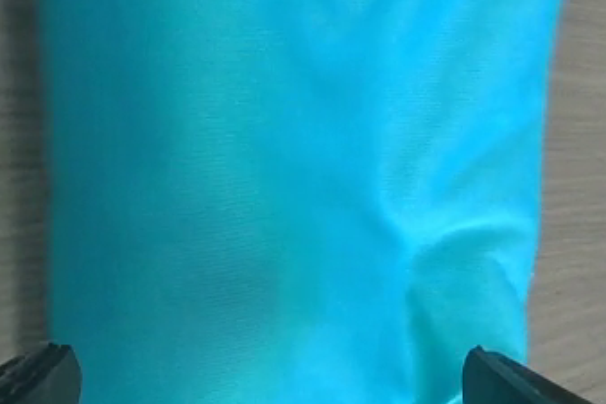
Q: What's the horizontal offset of the cloth located at (296, 35) from the tool tip in this view? [m]
A: 0.007 m to the right.
Q: Robot, how far forward along the gripper's axis is the cloth located at (296, 35) from your fingertips? [m]
A: 0.069 m.
